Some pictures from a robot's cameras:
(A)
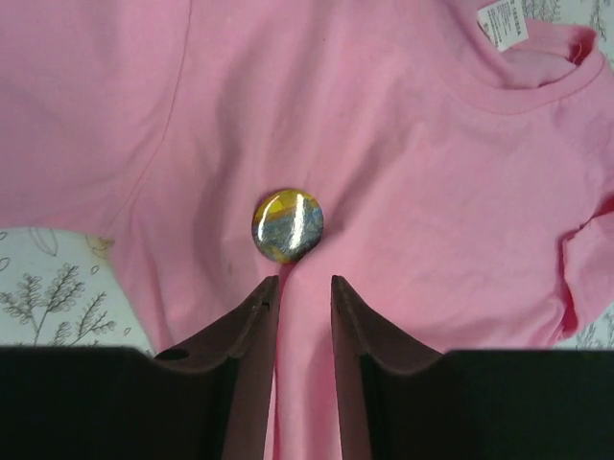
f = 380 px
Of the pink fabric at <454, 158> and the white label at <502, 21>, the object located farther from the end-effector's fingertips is the white label.
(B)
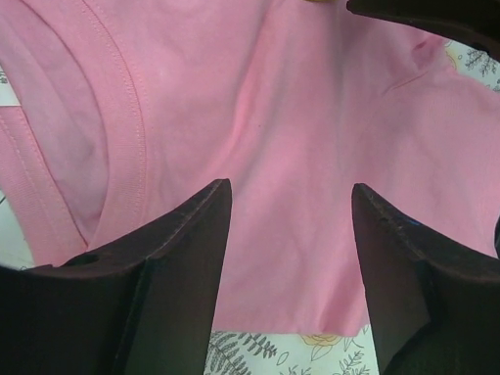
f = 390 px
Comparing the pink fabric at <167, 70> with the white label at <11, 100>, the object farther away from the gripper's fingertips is the white label.
